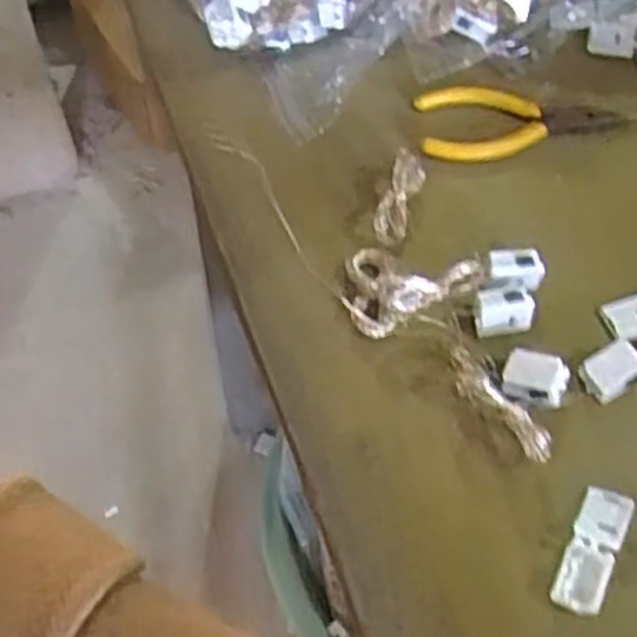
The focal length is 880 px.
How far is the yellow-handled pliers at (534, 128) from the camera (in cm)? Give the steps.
Edges: (419, 111), (614, 111)
Real size parallel to the image plane: about 10.9 cm
Apparent size = 614 - 419 = 195 px
Depth = focal length * real size / apparent size = 880 * 10.9 / 195 = 49.2 cm
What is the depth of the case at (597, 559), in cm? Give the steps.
Edges: (613, 491), (571, 612)
Real size parallel to the image plane: about 5.3 cm
Apparent size = sqrt((613 - 571)^2 + (612 - 491)^2) = 128 px
Depth = focal length * real size / apparent size = 880 * 5.3 / 128 = 36.4 cm
